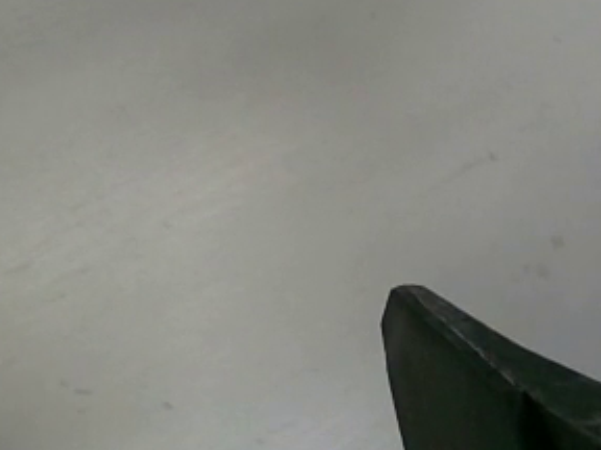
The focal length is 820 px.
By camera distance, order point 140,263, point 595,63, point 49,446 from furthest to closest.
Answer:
point 595,63
point 140,263
point 49,446

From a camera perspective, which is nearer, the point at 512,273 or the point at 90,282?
the point at 90,282

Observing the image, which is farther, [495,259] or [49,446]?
[495,259]

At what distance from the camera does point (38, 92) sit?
0.331m

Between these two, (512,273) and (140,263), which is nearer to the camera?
(140,263)

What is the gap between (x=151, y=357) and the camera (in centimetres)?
32.2

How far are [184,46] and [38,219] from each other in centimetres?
10.0

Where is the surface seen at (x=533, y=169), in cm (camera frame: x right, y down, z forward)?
(10.6, -2.6, 39.5)

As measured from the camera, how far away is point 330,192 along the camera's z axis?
0.362 metres

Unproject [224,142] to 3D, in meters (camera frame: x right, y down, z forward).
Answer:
(-0.033, -0.035, 0.352)

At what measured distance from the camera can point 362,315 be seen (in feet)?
1.160

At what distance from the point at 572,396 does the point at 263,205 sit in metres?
0.261

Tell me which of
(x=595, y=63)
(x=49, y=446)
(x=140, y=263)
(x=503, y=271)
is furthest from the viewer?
(x=595, y=63)

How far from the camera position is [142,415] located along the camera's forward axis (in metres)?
0.316

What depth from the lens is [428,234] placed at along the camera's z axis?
1.219ft

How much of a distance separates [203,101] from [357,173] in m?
0.075

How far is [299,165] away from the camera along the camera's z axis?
360 mm

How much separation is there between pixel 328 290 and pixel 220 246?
50 millimetres

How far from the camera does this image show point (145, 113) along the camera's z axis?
344mm

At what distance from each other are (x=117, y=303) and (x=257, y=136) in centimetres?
9.5

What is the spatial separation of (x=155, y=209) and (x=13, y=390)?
0.092 metres

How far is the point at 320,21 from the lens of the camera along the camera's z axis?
379 millimetres

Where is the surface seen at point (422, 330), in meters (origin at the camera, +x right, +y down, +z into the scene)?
(0.018, 0.016, 0.130)
